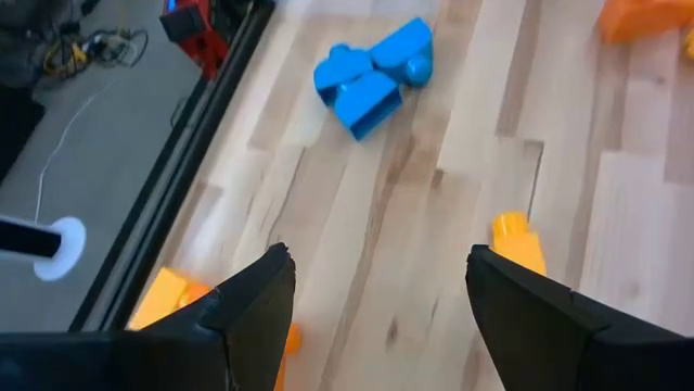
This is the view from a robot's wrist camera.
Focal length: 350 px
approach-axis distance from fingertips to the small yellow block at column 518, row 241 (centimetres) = 14
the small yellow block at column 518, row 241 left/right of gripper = right
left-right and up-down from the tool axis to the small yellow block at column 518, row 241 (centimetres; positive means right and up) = [12, -6]
